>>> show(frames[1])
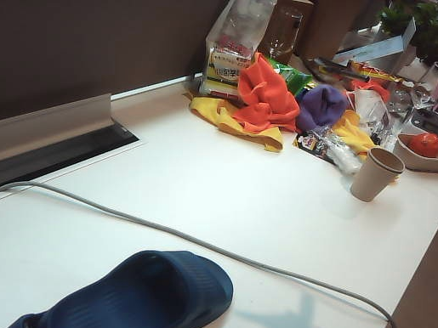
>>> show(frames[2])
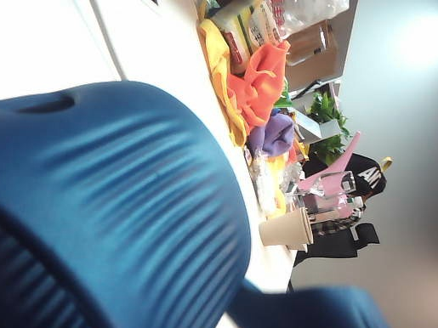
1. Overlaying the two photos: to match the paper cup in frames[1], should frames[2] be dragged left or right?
right
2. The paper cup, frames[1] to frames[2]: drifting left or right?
left
